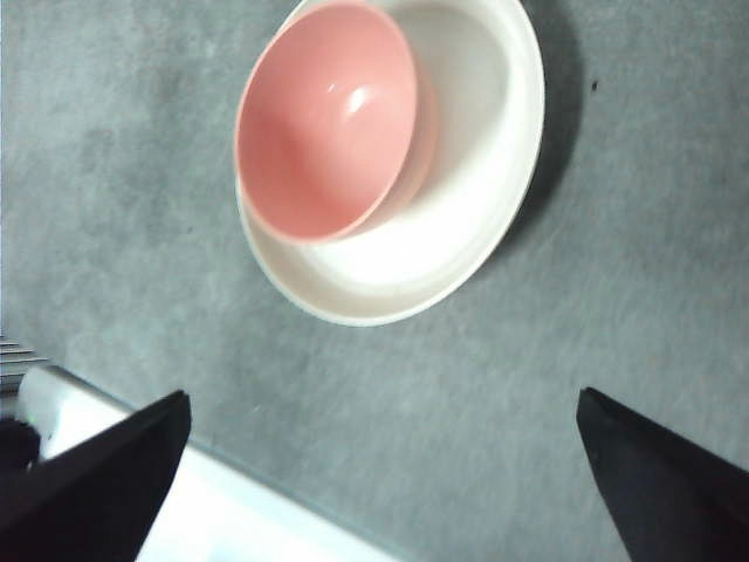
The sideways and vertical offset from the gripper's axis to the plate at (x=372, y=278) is 7 mm to the left and 37 mm down.
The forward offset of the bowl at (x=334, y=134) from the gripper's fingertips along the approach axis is 232 mm.
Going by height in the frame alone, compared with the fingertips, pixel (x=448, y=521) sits lower.
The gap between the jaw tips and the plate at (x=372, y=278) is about 184 mm.
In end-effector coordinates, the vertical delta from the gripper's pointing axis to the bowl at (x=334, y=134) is 38 mm up.
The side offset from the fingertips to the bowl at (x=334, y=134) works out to 31 mm to the left.
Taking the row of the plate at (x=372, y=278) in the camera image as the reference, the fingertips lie below it.
